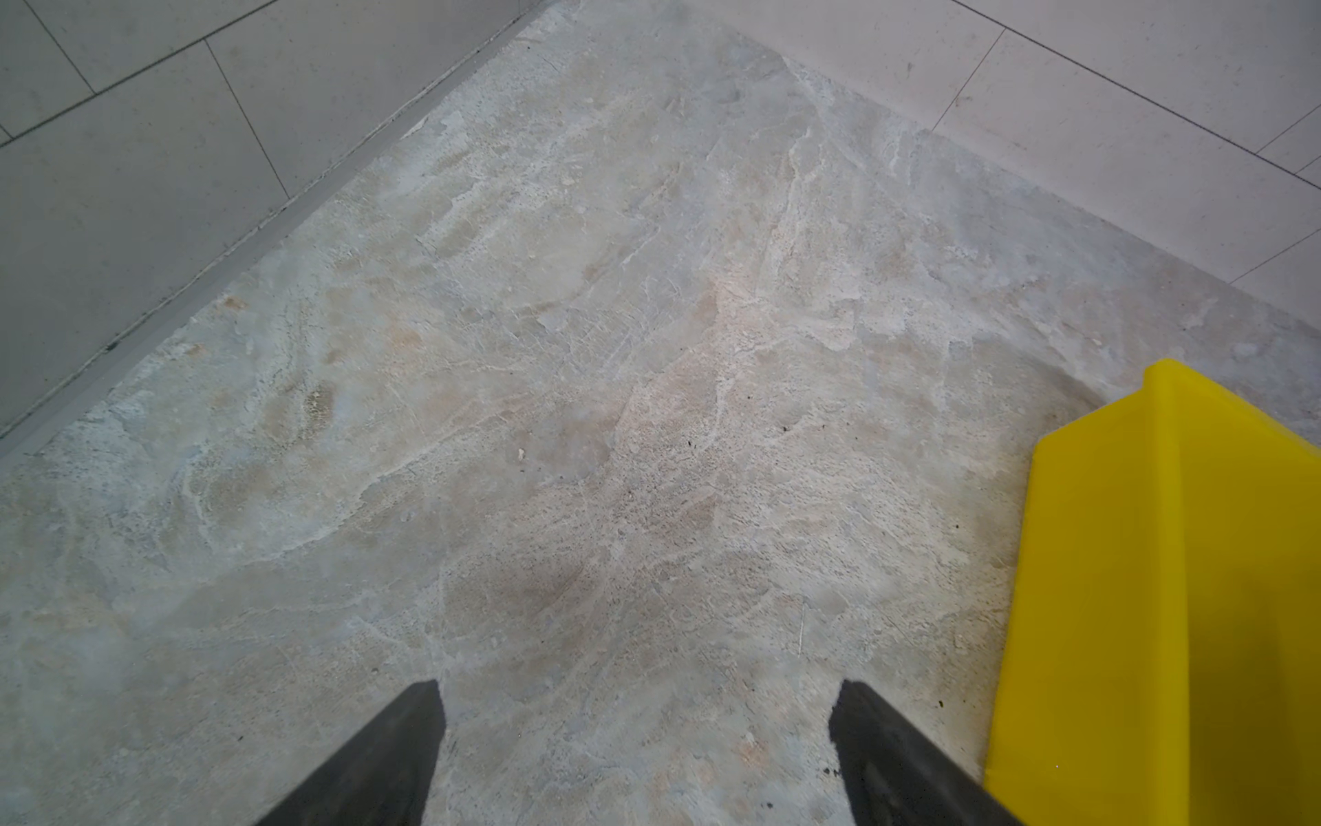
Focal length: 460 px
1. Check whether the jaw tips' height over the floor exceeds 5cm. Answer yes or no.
Yes
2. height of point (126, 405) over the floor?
Its height is 0.0cm.
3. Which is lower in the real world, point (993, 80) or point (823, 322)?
Point (823, 322) is lower.
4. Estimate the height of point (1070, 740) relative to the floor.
It's 3.9cm up.
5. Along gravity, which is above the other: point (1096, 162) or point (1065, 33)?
It's point (1065, 33).
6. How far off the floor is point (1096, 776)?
It's 4.9cm up.
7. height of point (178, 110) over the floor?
Its height is 2.0cm.
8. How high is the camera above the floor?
The camera is at 21.4cm.
